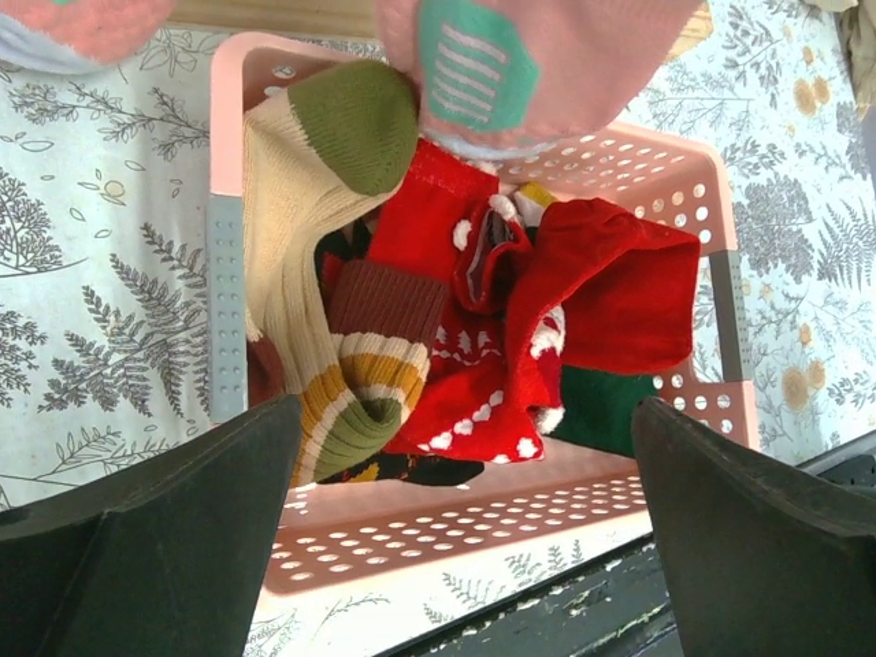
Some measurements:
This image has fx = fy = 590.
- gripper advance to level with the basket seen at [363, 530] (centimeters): 2.7
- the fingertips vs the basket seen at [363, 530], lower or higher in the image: higher
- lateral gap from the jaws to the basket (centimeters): left 5.2
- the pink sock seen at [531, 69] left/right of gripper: right
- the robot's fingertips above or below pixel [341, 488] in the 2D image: above
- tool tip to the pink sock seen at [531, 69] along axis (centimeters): 11.0
